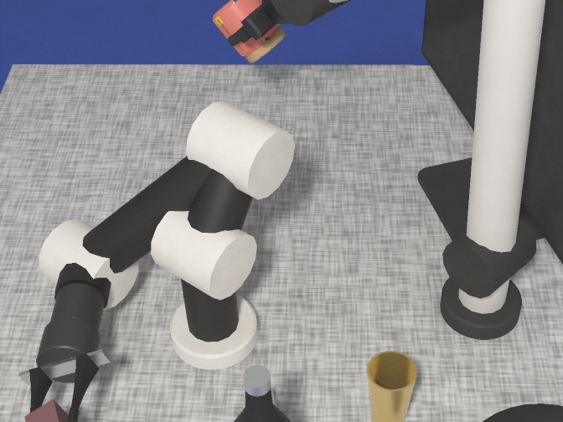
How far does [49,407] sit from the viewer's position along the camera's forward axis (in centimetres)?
122.2

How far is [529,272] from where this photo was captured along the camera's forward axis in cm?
155.0

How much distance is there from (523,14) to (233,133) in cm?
39.8

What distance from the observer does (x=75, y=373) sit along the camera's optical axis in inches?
49.73

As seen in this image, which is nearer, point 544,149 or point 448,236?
point 544,149

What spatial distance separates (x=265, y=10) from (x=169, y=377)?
22.23 inches

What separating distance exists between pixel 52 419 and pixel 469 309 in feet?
2.080

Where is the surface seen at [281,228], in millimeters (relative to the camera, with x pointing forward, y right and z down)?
(1640, -1, 29)

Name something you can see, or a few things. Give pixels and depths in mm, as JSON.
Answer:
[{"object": "jar", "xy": [233, 23], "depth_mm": 1542}, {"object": "cup", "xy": [390, 377], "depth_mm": 1334}, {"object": "monitor", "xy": [560, 121], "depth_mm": 1313}]

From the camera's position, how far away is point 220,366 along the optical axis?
142.3 cm

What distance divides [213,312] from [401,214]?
0.435m

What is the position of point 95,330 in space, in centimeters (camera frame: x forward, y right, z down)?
(132.7, -25.6, 16.5)

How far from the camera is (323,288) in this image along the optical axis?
1.540 meters

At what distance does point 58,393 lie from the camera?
4.626 ft

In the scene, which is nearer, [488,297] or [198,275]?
[198,275]

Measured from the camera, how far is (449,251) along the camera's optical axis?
1390 mm

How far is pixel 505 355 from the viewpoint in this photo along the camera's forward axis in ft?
4.701

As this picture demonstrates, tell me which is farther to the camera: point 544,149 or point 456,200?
point 456,200
